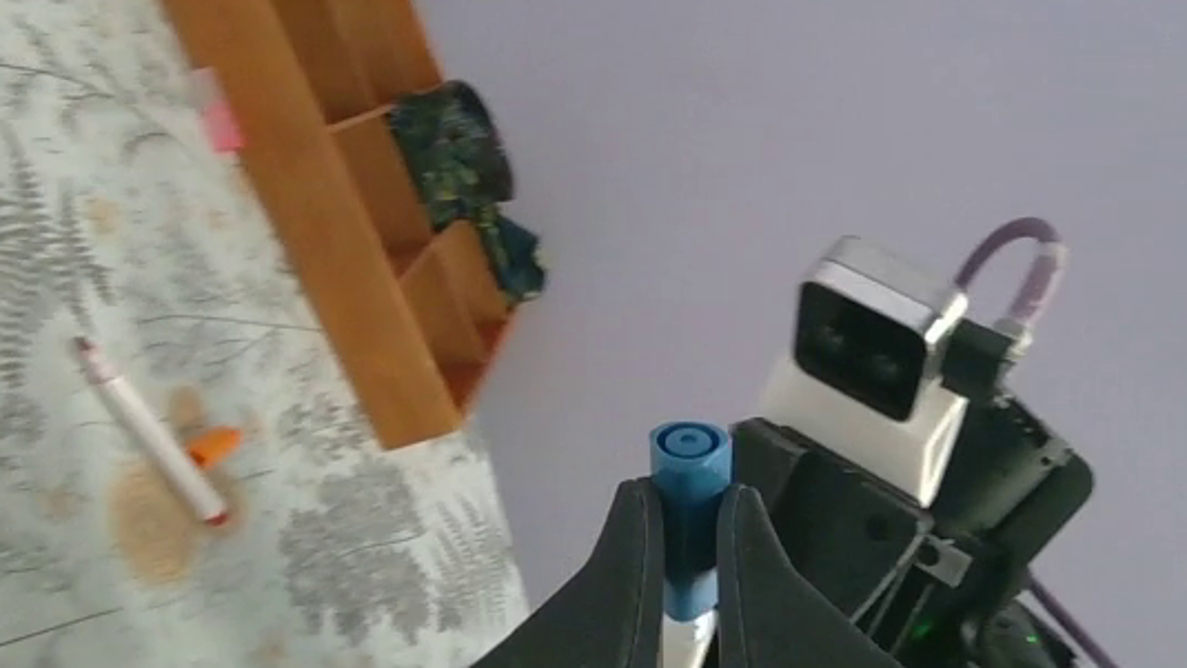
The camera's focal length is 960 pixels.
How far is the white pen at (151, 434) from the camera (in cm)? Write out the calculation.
Real span ≈ 8.6 cm
Opposite edges: (74, 340), (223, 522)
Span in the image = √((223 - 74)² + (522 - 340)²) = 235 px
Distance = focal length · real span / span in the image = 960 · 8.6 / 235 = 35.1 cm
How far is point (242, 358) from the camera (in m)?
0.432
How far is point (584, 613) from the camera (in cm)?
9.4
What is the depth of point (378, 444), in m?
0.542
